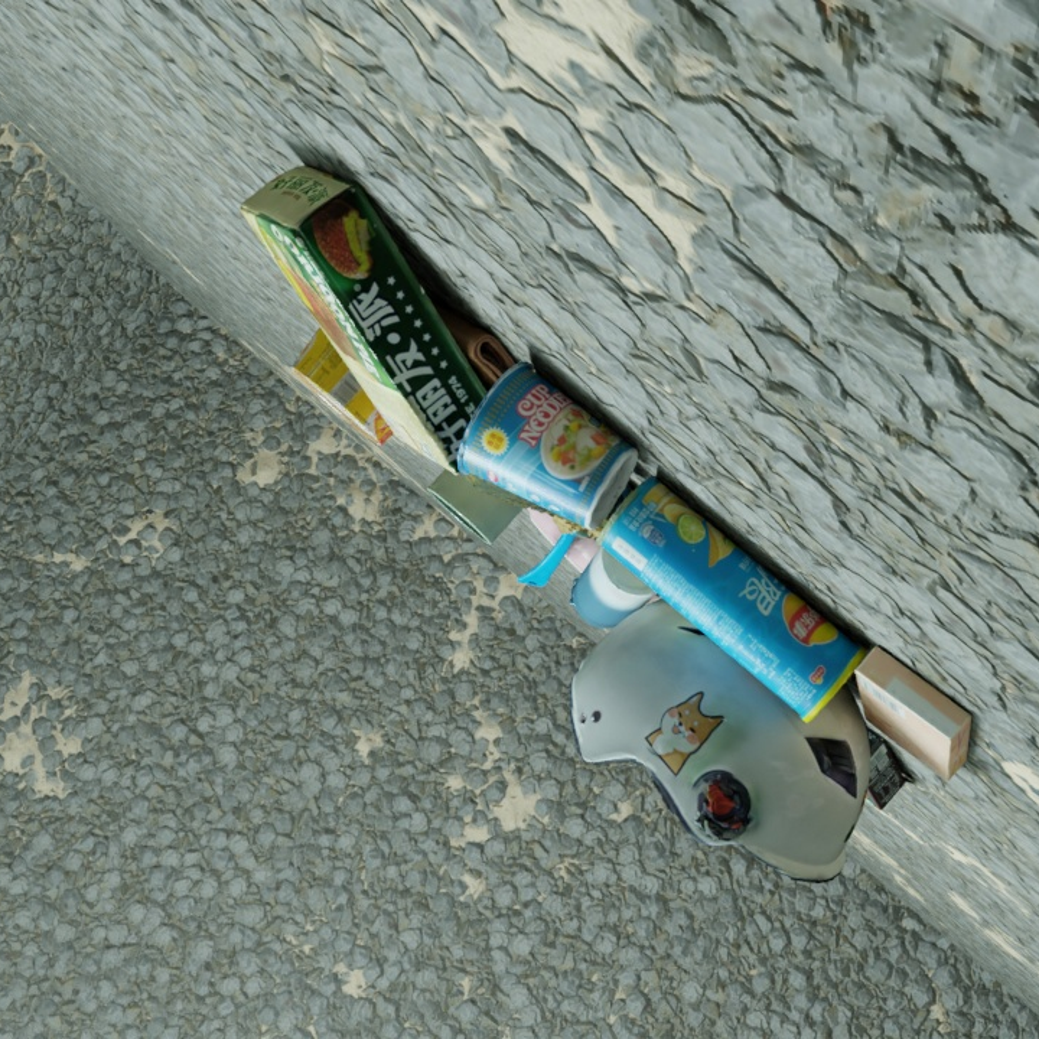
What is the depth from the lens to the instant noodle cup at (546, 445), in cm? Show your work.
Edges: (477, 408), (625, 489)
Real size parallel to the image plane ≈ 12.6 cm
Size in pixels = √((625 − 477)² + (489 − 408)²) = 169 px
Focal length ≈ 1320 px
Depth = focal length × real size ÷ size in pixels = 1320 × 12.6 ÷ 169 = 98.4 cm
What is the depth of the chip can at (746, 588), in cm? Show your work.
Edges: (621, 505), (840, 690)
Real size parallel to the image plane ≈ 21.6 cm
Size in pixels = √((840 − 621)² + (690 − 505)²) = 287 px
Depth = focal length × real size ÷ size in pixels = 1320 × 21.6 ÷ 287 = 99.3 cm
